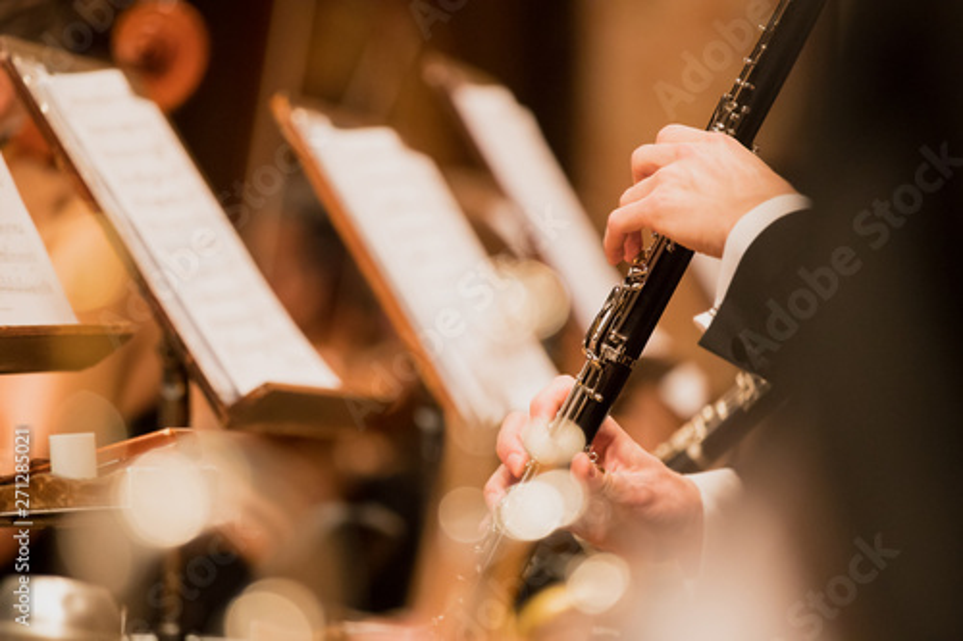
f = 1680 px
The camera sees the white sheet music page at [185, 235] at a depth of 139 cm.
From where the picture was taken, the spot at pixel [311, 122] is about 163 cm away.
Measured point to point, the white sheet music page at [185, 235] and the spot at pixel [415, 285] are 29 cm apart.
